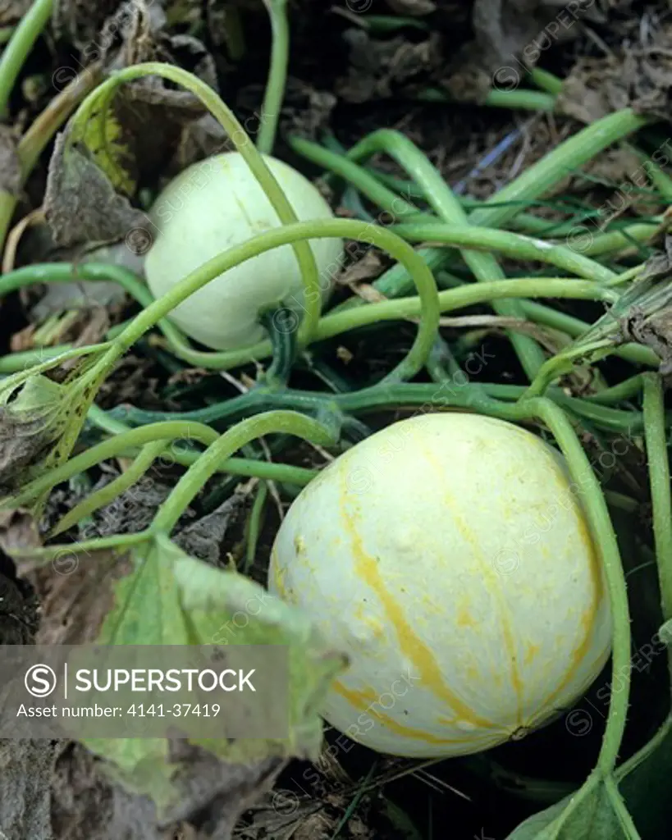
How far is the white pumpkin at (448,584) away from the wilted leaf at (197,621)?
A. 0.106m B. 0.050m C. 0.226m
A

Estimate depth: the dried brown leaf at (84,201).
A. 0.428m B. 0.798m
B

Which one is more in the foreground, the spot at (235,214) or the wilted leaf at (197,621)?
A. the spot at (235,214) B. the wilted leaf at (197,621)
B

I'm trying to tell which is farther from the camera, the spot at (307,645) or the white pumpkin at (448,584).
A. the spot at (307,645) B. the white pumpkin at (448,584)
B

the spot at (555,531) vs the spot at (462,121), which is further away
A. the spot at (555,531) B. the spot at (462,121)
B

